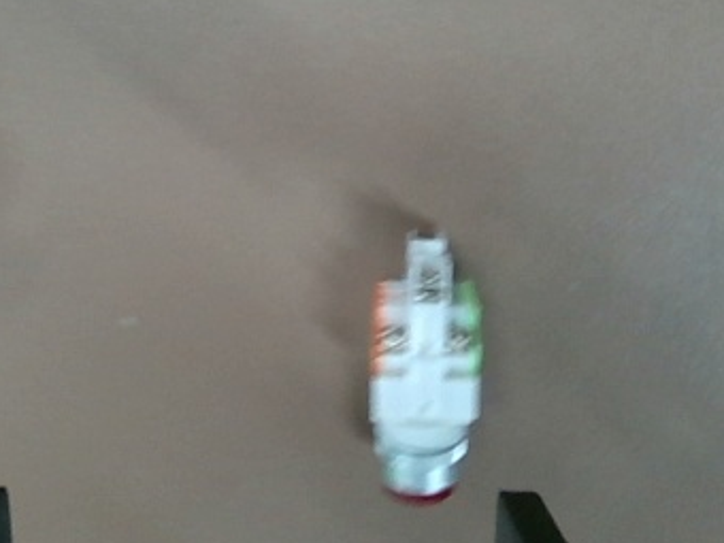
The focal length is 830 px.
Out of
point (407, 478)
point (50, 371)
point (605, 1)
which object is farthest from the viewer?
point (50, 371)

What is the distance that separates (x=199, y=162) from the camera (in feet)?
0.863

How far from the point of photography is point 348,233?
270 millimetres

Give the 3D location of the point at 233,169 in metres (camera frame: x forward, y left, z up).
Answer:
(0.263, 0.042, 0.033)

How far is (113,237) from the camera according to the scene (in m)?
0.273

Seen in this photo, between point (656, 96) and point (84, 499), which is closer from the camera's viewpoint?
point (656, 96)

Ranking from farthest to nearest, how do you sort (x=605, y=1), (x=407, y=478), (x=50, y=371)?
(x=50, y=371) → (x=407, y=478) → (x=605, y=1)

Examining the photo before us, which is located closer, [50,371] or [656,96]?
[656,96]

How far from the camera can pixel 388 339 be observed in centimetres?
24.5

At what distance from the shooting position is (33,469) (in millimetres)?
306

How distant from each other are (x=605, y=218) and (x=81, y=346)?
0.598ft

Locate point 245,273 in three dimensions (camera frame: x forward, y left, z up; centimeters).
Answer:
(27.6, 3.9, -0.1)

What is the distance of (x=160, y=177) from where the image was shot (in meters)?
0.265

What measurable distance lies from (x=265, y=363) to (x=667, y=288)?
0.135 metres

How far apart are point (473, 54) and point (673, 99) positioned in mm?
62

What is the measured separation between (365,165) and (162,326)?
9.0 centimetres

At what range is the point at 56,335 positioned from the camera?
28.6 cm

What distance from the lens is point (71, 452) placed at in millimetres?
302

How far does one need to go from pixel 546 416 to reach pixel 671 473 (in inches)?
1.92

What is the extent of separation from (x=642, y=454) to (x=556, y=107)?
0.412 feet

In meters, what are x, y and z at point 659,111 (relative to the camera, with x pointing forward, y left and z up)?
(0.254, -0.090, 0.049)

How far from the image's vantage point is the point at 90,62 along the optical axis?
0.253 metres

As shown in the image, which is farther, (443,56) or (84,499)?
(84,499)
